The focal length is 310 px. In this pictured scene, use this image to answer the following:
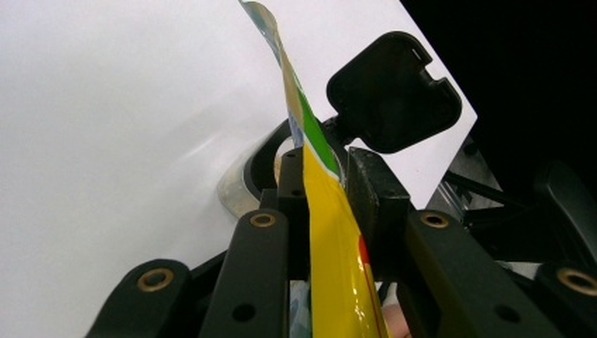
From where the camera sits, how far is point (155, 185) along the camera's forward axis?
0.781 feet

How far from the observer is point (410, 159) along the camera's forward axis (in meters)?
0.39

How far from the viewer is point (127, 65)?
246 mm

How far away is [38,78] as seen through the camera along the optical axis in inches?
8.42

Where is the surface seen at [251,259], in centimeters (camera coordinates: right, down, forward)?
(-1.0, 1.8, 6.2)

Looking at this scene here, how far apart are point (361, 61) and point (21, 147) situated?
0.755 feet

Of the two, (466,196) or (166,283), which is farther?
(466,196)

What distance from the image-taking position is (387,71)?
0.624 feet

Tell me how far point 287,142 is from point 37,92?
0.587ft

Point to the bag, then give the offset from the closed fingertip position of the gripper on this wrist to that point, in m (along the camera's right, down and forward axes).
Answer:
(338, 247), offset (0.000, 0.017, -0.038)

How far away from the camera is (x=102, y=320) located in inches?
1.98

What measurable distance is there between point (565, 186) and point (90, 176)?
0.53 metres

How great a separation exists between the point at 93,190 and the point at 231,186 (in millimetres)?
98

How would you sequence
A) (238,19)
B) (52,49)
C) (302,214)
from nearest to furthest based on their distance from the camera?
(302,214)
(52,49)
(238,19)

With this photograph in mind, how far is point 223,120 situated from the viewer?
0.910 feet

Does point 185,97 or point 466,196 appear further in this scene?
point 466,196

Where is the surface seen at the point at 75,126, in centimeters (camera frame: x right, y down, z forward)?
(-16.1, -3.1, 21.9)

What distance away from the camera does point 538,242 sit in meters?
0.43
